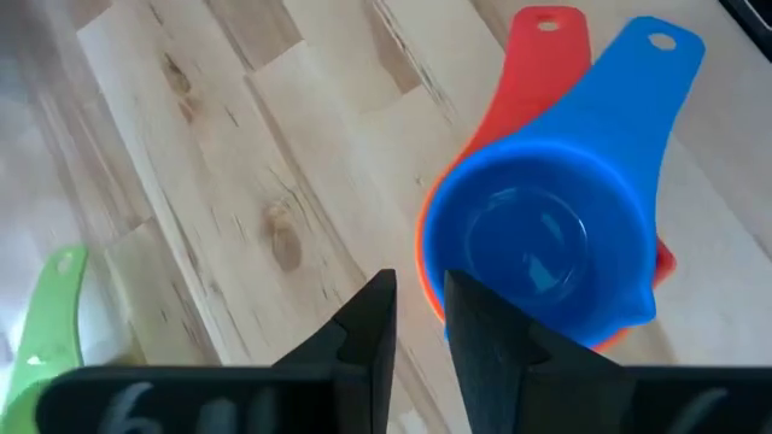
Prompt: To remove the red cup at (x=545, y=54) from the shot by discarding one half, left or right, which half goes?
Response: Right

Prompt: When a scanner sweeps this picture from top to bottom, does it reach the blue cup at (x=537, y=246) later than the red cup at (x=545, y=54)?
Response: Yes

